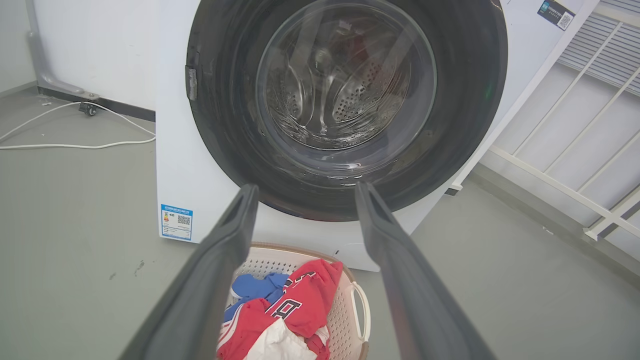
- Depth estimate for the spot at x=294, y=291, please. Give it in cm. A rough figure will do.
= 48
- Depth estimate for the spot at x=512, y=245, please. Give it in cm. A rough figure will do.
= 116
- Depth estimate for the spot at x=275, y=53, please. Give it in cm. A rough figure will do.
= 39
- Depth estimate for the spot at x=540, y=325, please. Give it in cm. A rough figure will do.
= 80
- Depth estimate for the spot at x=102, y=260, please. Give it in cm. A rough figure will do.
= 54
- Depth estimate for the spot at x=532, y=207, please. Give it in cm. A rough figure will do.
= 161
